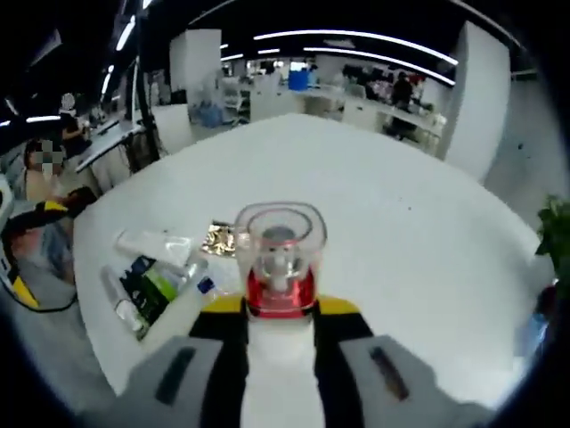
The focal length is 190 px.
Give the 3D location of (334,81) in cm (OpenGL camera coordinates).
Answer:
(137.0, 349.3, -392.2)

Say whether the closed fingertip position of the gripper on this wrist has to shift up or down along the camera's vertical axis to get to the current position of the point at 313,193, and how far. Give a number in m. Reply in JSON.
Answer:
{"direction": "up", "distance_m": 0.096}

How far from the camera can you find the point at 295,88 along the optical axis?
2394 mm

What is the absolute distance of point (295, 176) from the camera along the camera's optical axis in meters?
0.43

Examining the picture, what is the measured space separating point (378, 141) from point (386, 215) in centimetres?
52.3

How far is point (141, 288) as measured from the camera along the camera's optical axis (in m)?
0.20

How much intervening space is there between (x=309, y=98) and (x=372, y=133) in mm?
2321

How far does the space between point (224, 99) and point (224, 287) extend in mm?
3727

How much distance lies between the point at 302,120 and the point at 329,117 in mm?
3169

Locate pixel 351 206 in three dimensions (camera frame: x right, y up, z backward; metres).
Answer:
(0.135, 0.013, -0.350)

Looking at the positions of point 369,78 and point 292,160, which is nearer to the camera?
point 292,160

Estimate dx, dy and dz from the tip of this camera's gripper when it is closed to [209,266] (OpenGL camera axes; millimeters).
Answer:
(-115, -20, -115)

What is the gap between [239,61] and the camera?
3978 millimetres

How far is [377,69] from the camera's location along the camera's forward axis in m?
3.15

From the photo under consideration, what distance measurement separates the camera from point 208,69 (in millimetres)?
3180

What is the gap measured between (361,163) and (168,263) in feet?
1.73

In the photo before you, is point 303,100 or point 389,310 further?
point 303,100

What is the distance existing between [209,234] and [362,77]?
5.15 metres

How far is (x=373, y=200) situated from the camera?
14.48 inches

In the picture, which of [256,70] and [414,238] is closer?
[414,238]

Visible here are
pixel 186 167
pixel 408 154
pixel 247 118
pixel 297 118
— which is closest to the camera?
pixel 186 167

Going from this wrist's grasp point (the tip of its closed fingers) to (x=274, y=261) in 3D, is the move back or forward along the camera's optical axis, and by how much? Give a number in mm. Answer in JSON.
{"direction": "back", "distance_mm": 54}

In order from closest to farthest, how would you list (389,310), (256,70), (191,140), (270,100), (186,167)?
1. (389,310)
2. (186,167)
3. (191,140)
4. (270,100)
5. (256,70)

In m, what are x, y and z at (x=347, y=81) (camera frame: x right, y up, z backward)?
(1.701, 3.443, -3.779)

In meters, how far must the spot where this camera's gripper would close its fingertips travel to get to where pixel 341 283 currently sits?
0.13

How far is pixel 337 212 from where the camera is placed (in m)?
0.34

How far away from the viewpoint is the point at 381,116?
198.8 cm
